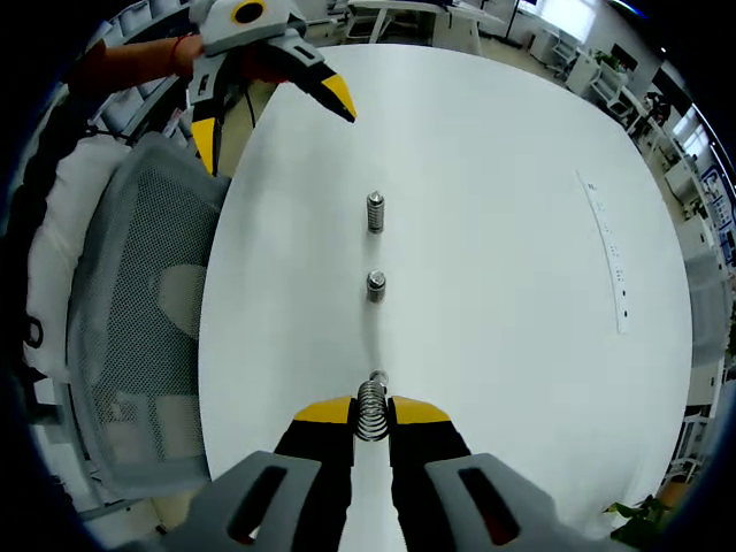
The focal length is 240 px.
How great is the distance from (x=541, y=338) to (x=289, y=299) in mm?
284

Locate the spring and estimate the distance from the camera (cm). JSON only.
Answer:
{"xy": [370, 409], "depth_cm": 10.5}

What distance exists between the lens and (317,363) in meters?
0.225

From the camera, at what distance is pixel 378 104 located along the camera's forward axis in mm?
322

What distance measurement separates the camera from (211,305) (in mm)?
241

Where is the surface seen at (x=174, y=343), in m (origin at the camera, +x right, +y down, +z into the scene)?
(-0.259, 0.076, 0.231)

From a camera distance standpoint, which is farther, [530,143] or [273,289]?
[530,143]

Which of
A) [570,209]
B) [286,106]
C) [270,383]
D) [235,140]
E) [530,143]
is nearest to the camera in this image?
[270,383]

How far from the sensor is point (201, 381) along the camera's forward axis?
218mm

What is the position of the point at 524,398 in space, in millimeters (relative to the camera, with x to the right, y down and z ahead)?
(169, 126, 208)

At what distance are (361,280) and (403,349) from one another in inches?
3.16

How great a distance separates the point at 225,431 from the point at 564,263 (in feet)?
1.534

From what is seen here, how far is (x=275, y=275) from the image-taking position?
249mm

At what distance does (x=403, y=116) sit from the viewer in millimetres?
312

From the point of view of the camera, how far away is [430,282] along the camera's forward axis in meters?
0.244

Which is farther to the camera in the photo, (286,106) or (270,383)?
(286,106)

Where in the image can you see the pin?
(378, 381)

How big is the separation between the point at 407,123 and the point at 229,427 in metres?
0.472

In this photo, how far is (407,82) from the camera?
34.5 centimetres
